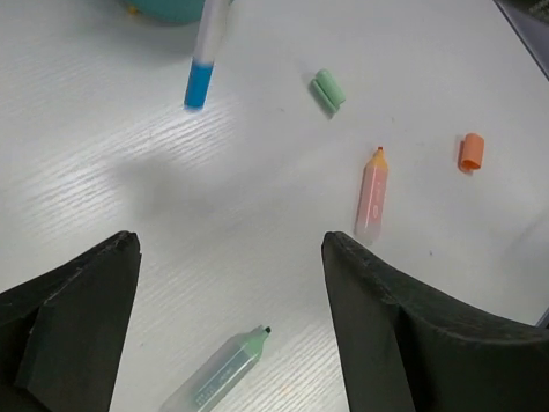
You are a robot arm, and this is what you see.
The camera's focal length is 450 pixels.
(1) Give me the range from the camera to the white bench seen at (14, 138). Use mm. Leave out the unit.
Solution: 334
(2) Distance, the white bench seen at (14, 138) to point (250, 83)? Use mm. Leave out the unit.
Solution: 218
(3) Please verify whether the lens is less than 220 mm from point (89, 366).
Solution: Yes
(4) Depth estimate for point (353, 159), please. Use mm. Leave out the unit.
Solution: 473
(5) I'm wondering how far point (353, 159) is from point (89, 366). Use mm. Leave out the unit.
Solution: 398
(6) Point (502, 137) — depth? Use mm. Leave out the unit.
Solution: 587
